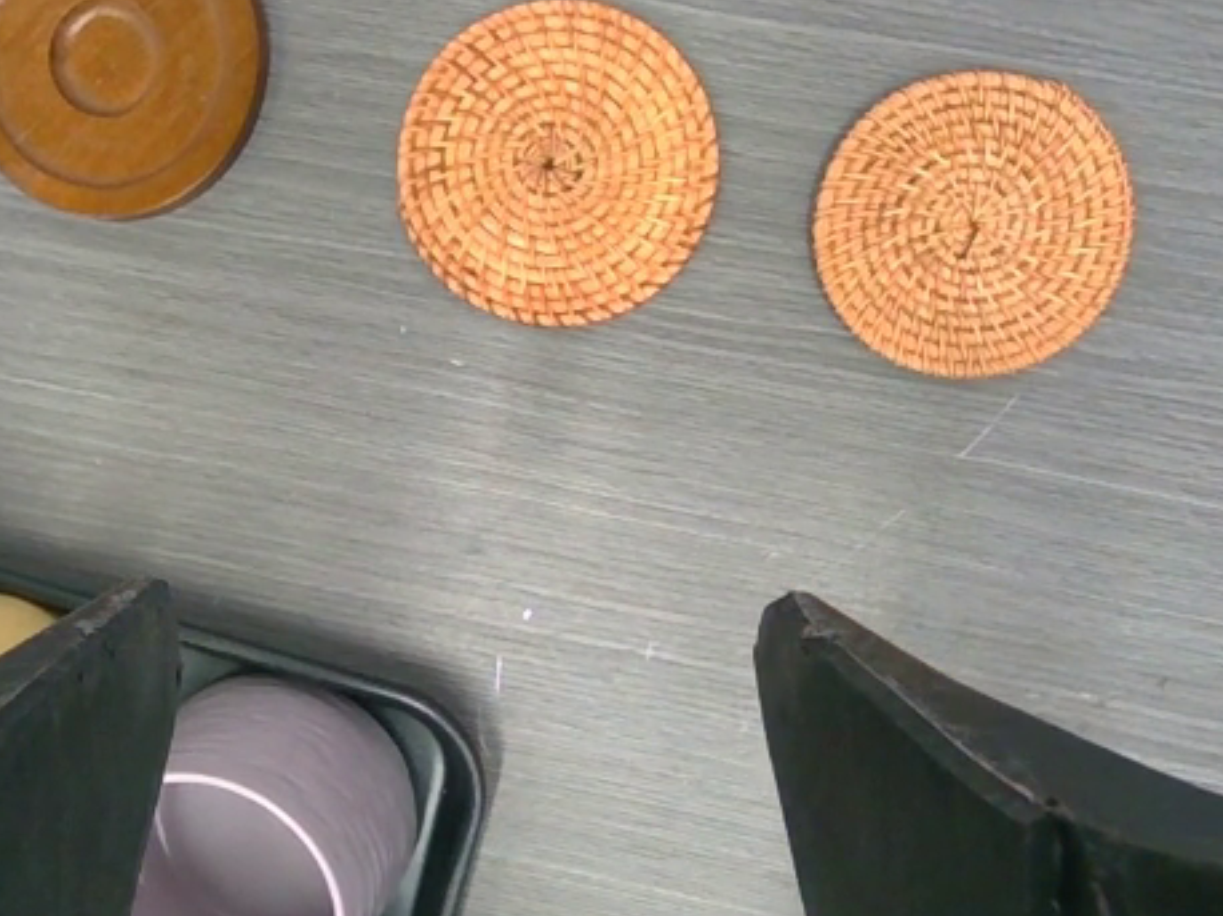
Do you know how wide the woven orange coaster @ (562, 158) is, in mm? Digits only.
106
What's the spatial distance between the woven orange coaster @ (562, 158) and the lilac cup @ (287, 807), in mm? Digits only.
224
